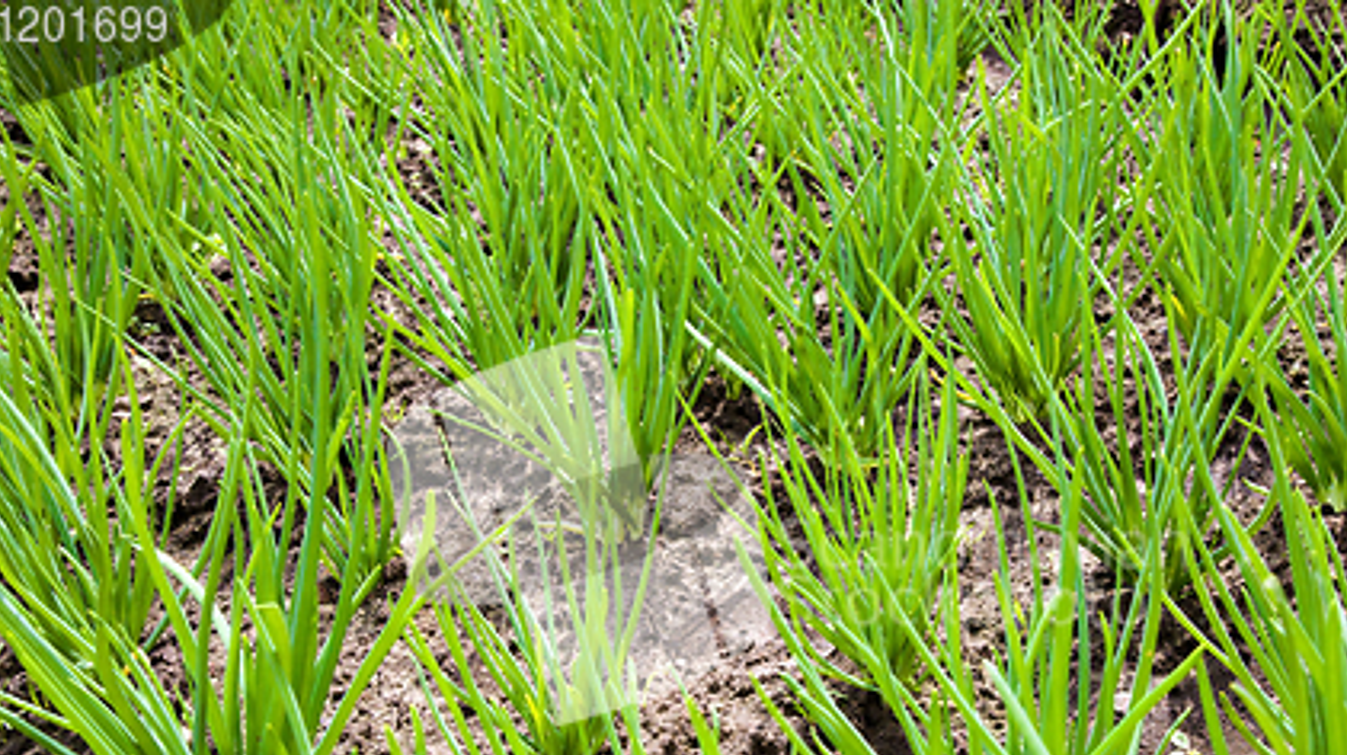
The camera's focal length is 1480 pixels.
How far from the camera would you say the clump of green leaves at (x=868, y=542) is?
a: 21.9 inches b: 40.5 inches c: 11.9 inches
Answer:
b
